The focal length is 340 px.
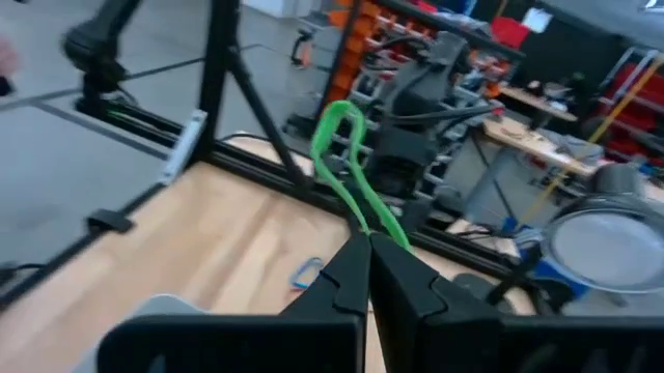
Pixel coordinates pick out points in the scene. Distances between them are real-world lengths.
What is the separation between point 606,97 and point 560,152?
1.963 meters

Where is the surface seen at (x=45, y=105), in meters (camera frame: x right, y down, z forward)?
(-1.628, -0.468, 1.891)

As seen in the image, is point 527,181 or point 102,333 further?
point 527,181

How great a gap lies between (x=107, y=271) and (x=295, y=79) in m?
3.576

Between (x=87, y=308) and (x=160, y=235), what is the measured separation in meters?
0.138

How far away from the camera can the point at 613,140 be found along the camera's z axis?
315.2 centimetres

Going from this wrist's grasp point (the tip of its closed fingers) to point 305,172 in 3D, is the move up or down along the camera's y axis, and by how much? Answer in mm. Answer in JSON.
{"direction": "up", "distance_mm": 50}

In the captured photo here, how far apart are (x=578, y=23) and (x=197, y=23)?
4.446 m

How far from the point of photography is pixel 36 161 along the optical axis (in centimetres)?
153.3

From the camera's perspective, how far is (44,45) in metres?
2.439

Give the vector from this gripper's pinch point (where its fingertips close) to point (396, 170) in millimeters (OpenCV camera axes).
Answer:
(60, -38, 269)

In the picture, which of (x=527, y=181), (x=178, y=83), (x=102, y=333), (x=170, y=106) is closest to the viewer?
(x=102, y=333)

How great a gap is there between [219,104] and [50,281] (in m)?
0.371

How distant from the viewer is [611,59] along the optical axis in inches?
131.68

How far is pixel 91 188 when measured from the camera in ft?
4.937

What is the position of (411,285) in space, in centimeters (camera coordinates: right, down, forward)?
(1.6, 2.0, 7.0)

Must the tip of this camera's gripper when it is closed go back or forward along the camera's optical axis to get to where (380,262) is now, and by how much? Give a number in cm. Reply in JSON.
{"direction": "back", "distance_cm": 2.3}

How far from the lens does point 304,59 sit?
4.026m

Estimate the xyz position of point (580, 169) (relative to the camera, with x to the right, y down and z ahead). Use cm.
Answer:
(143.5, -10.8, 194.8)

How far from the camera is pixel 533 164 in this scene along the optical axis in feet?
10.574

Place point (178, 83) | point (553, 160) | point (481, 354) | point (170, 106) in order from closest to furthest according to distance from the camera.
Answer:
point (481, 354)
point (553, 160)
point (170, 106)
point (178, 83)

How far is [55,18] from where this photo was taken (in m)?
2.952

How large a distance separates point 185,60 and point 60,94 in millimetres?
1422

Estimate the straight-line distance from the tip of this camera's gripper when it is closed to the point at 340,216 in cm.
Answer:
57.4

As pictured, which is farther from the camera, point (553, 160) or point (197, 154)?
point (553, 160)

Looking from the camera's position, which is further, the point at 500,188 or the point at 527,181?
the point at 527,181

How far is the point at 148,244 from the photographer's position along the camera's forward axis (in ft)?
1.577
